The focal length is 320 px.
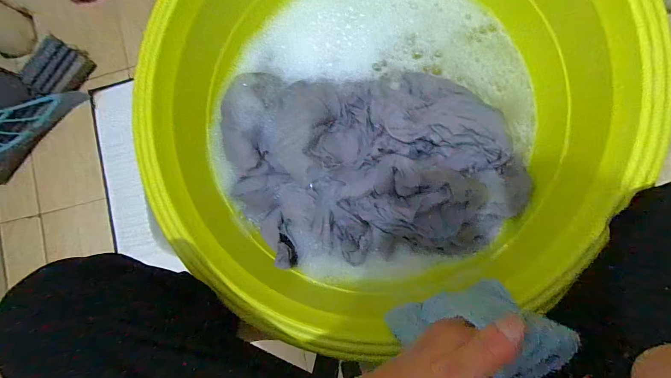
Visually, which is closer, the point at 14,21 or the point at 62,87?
the point at 62,87

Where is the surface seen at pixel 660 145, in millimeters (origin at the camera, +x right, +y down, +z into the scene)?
(371, -50, 368)

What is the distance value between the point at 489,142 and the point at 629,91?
0.169 metres

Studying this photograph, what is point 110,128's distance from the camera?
32.04 inches

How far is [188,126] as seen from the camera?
21.51 inches

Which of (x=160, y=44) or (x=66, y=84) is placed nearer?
(x=160, y=44)

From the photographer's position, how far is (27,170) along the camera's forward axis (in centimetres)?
75.0

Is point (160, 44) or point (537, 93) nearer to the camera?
point (160, 44)

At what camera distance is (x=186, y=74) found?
53.7 cm

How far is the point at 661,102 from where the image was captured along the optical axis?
1.219ft

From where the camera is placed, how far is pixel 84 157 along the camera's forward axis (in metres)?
0.766

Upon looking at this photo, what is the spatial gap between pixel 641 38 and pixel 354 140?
1.292ft

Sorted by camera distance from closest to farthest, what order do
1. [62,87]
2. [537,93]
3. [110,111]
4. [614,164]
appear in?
[614,164], [537,93], [62,87], [110,111]

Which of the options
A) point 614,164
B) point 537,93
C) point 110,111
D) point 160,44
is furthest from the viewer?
point 110,111

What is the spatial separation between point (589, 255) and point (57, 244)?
40.86 inches

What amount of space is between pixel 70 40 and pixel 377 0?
0.705 metres

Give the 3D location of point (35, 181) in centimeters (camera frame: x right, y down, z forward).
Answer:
(-71.5, -1.9, 76.8)

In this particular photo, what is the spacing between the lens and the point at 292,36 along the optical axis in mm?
615

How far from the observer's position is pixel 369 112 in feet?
1.851

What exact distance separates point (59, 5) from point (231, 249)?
0.712 metres

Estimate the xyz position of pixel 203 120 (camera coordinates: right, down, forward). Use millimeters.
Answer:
(-239, -124, 582)

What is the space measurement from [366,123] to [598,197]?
13.60 inches

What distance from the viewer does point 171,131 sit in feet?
1.681
